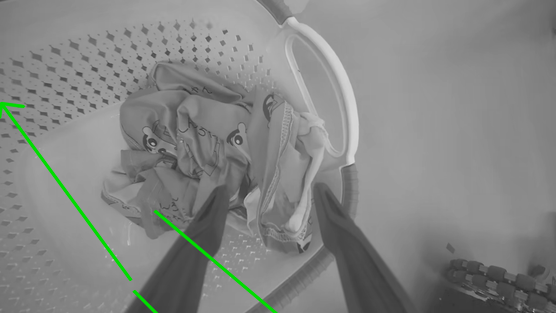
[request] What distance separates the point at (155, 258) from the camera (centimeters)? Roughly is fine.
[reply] 24 centimetres
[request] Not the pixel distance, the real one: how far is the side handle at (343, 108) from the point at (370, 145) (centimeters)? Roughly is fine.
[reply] 24 centimetres
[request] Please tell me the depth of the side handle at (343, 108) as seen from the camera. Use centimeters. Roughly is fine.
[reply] 15 centimetres
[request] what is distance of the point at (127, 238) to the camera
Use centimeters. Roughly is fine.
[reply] 24 centimetres
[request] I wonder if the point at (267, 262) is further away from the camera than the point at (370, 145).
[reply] no
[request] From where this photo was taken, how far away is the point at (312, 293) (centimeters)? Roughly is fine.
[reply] 31 centimetres
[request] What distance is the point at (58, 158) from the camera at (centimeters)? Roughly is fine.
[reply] 22 centimetres
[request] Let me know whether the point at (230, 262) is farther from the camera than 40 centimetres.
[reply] no
